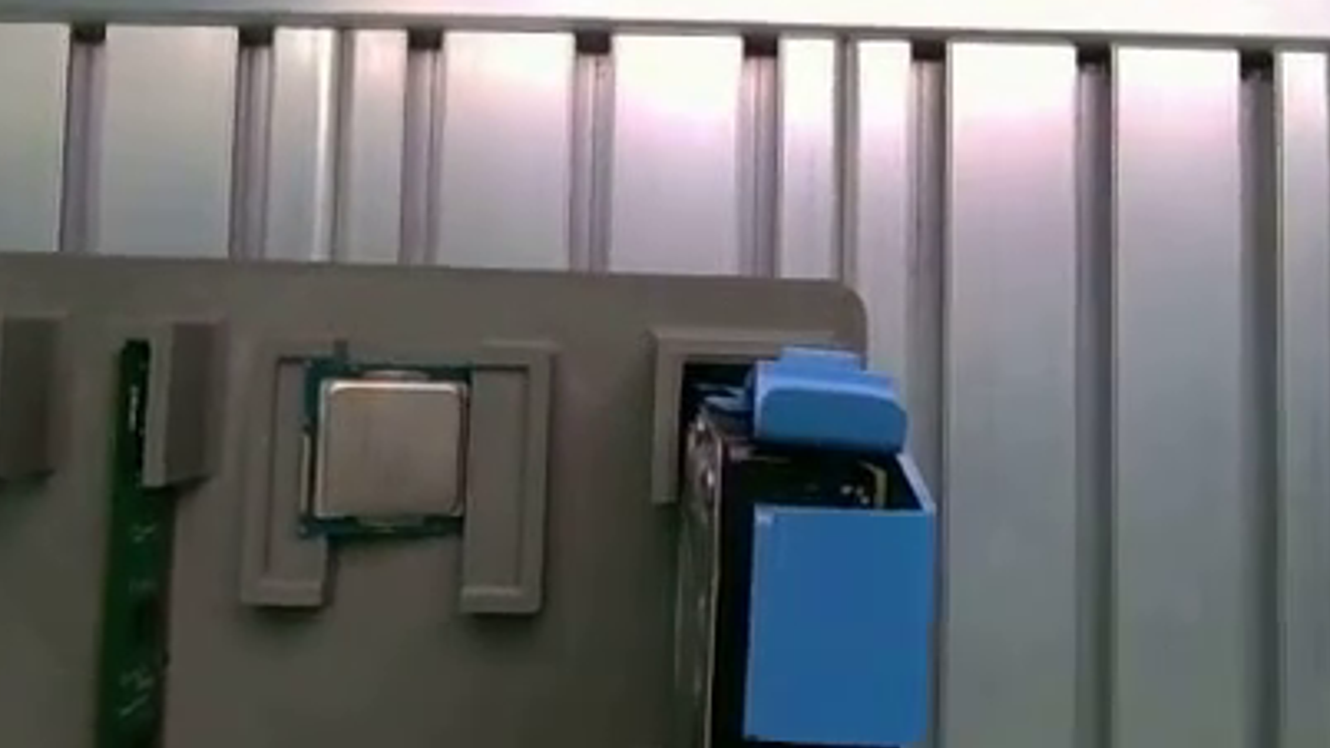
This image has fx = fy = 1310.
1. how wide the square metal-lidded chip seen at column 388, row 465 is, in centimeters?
3.2cm
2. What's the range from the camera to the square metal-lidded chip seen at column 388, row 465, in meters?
0.285m
